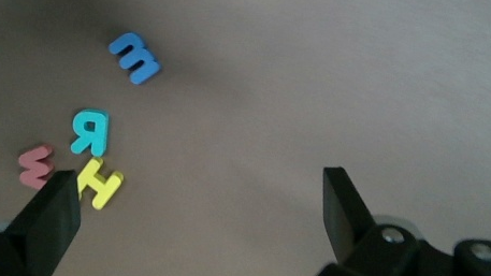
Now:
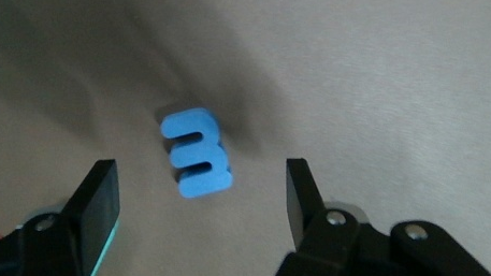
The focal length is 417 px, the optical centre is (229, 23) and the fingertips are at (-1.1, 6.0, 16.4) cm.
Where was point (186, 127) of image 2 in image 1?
[122, 44]
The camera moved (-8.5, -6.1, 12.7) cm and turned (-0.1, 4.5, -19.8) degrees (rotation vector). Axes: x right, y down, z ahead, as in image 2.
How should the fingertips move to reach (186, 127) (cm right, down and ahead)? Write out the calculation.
Match in image 1: (122, 44)
Lens distortion: small
With the camera's turn undone = (122, 44) rotated by (0.1, -4.5, 19.8) degrees = (86, 0)
Disparity in y = 0 - 127 = -127 px
Pixels from centre = 0 - 23 = -23 px
Depth = (focal length * move down - pixels from centre * move ahead) / disparity = (417 * (-6.1) - (-23) * 12.7) / (-127) = (-2543.7 - (-292.1)) / (-127) = -2251.6 / (-127) = 17.7 cm
Right of the camera = (x - centre x) * depth / focal length = (186 - 229) * 17.7 / 417 = -1.8 cm
Down from the camera = (y - centre y) * depth / focal length = (127 - 23) * 17.7 / 417 = 4.4 cm
Offset = (right, down, depth) - fingertips = (-1.8, 4.4, 17.7) - (-1.1, 6.0, 16.4) = (-0.7, -1.6, 1.3) cm
Between the fingers? maybe
